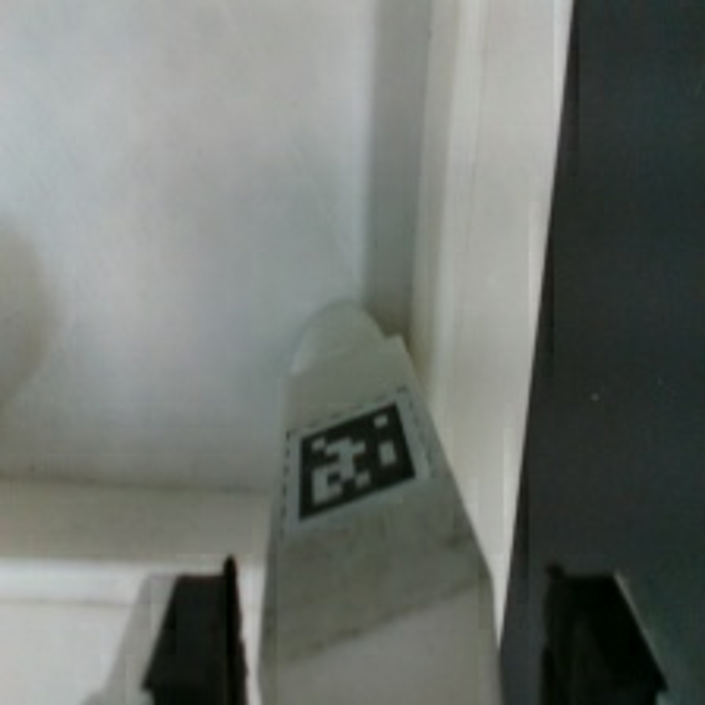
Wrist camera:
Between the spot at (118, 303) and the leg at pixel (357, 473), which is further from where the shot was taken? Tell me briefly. the spot at (118, 303)
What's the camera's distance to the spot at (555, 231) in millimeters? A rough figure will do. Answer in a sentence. It's about 155 mm away.
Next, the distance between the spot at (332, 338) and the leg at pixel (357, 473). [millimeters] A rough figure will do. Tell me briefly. About 53 mm.
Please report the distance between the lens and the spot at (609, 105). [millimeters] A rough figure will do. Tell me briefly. Roughly 151 mm from the viewpoint.
